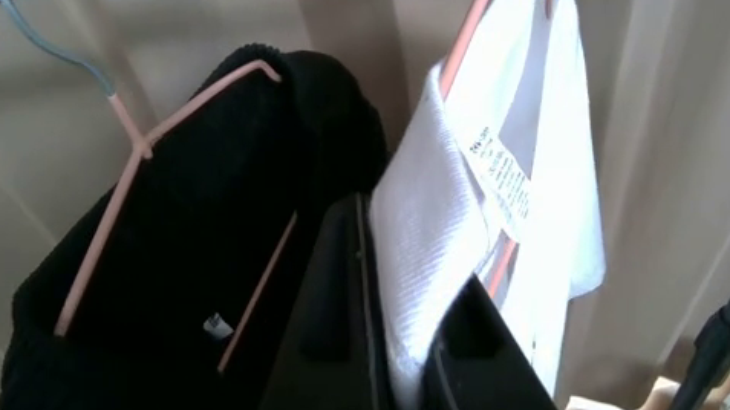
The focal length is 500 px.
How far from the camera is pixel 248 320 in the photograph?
0.282 meters

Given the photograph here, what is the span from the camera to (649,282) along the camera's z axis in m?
0.586

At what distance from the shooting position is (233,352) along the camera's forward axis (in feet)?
0.883

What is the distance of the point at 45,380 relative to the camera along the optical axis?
173 millimetres

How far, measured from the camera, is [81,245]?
0.197 metres

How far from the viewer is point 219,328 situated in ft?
0.863
